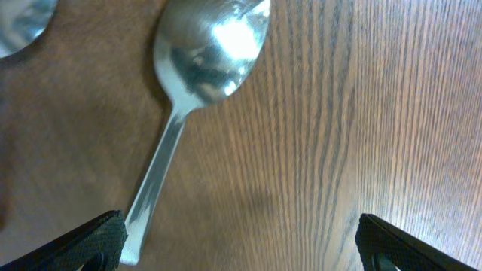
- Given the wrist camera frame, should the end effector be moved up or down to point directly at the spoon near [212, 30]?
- Up
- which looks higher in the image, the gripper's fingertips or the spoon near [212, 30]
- The spoon near [212, 30]
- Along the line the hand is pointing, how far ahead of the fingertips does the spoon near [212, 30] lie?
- About 4.0 cm
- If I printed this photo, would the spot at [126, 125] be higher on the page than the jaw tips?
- Yes
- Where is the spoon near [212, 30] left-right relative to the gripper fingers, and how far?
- 1.1 cm left
